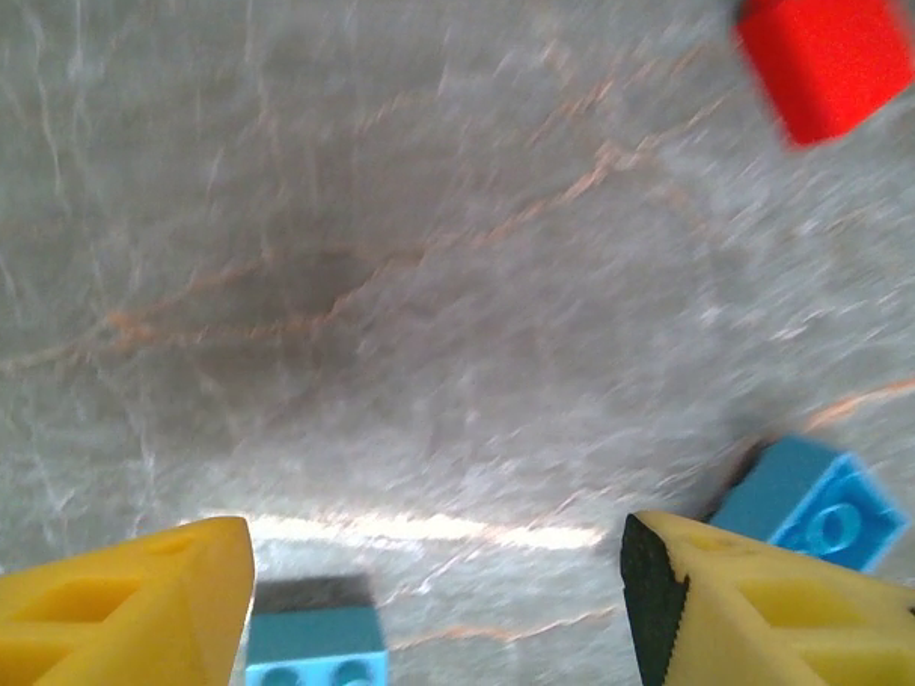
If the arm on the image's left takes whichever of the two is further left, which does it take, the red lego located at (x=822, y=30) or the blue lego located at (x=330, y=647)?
The blue lego

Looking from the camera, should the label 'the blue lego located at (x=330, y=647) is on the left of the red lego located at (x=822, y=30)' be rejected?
No

